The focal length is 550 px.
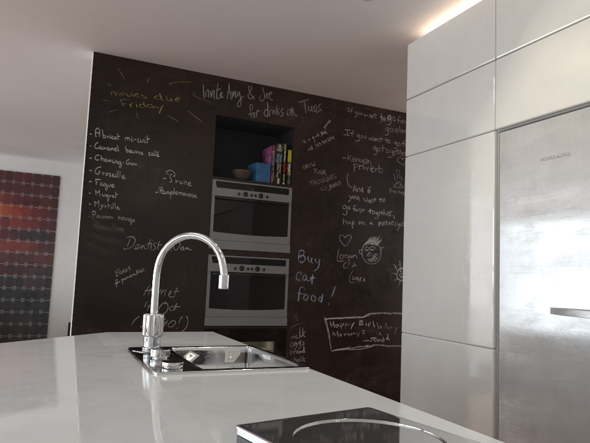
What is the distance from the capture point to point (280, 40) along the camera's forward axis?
3.12 metres

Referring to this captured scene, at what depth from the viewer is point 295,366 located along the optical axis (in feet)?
5.23

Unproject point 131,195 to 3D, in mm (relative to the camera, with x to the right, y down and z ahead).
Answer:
(-1024, -160, 3418)

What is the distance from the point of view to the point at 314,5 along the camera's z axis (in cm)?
271

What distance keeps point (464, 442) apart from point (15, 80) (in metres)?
4.15

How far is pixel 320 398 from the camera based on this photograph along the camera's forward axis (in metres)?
1.21

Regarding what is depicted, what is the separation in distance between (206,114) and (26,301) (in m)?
4.39

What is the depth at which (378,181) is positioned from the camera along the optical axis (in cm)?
420

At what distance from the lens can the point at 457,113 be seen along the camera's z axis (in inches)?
100

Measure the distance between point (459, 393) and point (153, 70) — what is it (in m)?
2.64

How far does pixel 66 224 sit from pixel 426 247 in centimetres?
556

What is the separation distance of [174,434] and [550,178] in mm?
1715

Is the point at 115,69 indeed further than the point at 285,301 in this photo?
No

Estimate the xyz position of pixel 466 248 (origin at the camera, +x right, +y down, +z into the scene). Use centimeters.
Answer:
(76, 12, 242)

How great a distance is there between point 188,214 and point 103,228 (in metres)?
0.53

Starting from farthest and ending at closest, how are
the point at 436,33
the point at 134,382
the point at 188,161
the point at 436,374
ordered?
the point at 188,161, the point at 436,33, the point at 436,374, the point at 134,382

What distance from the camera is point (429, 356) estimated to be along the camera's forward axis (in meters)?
2.59

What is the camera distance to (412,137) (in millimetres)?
2851

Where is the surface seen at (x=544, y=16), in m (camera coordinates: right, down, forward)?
(0.97, -0.80, 2.13)

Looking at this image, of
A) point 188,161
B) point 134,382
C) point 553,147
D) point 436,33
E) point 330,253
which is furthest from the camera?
point 330,253

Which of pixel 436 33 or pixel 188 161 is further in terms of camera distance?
pixel 188 161

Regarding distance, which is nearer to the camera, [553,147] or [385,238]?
[553,147]

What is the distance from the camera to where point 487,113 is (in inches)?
93.2
